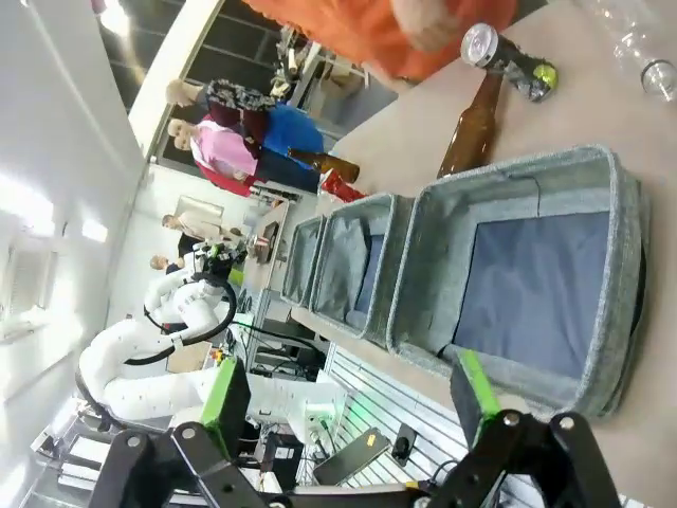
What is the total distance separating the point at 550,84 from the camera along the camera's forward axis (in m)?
0.394

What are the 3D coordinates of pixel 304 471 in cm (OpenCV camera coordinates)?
(-10.8, 64.6, 105.9)

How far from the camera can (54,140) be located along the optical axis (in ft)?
7.859

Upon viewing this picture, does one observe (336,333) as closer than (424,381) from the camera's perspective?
No

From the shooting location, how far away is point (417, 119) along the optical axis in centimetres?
74.9

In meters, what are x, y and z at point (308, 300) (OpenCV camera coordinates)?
(-0.067, 0.083, 0.835)

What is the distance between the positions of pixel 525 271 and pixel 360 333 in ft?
0.785

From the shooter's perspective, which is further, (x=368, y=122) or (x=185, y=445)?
(x=368, y=122)

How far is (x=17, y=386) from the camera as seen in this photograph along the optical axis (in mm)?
2287

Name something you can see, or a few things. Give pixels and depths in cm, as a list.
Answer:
- black can (507,55): 35.9 cm

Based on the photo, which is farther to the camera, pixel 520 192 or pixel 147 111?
pixel 147 111

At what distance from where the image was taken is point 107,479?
0.070 meters

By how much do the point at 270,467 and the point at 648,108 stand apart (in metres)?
2.290

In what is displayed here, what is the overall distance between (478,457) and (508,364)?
333 mm

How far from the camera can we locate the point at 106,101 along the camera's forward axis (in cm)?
319.6

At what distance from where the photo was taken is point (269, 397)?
3.254 ft

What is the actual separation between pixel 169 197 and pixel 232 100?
13.154ft

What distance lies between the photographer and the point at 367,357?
2.286ft
